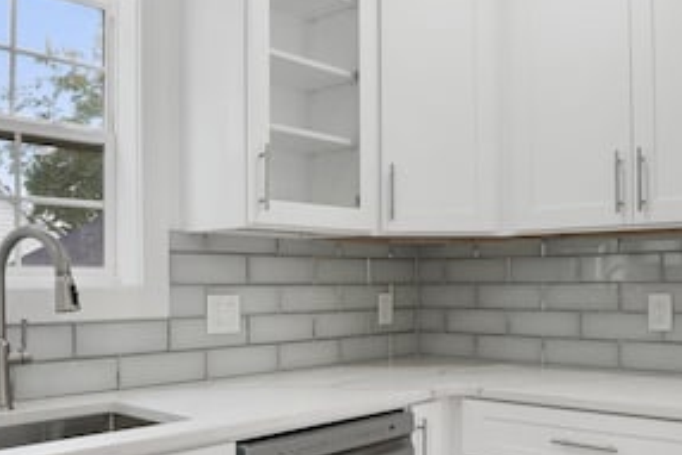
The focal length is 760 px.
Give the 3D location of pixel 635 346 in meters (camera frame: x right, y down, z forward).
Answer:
(1.03, 0.42, 2.59)

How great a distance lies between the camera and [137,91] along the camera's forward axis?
7.92 ft

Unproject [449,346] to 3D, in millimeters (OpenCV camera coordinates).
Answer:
(464, 508, 3176)

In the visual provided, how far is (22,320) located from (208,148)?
2.38 ft

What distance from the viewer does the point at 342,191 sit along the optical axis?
2.53 meters

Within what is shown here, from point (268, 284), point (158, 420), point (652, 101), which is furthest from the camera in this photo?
point (268, 284)

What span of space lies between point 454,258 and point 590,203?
885 mm

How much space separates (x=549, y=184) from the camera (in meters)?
2.48

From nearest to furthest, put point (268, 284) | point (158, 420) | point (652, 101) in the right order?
1. point (158, 420)
2. point (652, 101)
3. point (268, 284)

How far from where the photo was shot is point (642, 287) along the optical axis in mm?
2587

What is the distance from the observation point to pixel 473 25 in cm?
264

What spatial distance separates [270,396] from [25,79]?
3.72 feet

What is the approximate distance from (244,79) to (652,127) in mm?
1212

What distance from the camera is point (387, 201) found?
2.57 metres

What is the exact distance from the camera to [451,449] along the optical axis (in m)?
2.33

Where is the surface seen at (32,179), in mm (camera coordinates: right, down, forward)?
(-870, -128, 2251)

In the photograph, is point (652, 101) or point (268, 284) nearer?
point (652, 101)

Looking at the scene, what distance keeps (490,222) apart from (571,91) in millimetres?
497

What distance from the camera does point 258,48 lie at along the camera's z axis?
233 cm

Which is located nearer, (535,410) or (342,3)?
(535,410)

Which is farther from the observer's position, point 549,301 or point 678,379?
point 549,301

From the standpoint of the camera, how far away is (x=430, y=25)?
263 cm

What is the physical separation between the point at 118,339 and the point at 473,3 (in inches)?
62.8
